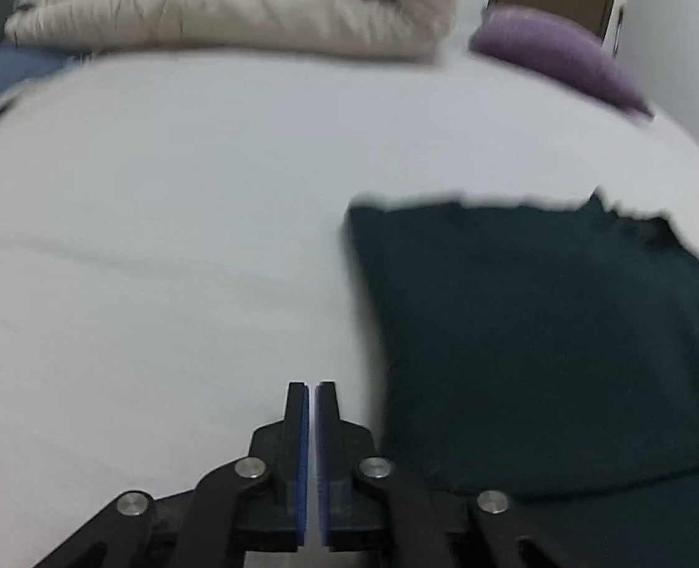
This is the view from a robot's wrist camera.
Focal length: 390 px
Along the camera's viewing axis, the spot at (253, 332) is 0.165 m out.
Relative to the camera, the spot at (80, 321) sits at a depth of 0.154 m.
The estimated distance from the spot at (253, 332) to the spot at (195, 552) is 0.122 m.
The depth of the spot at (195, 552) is 0.047 m.
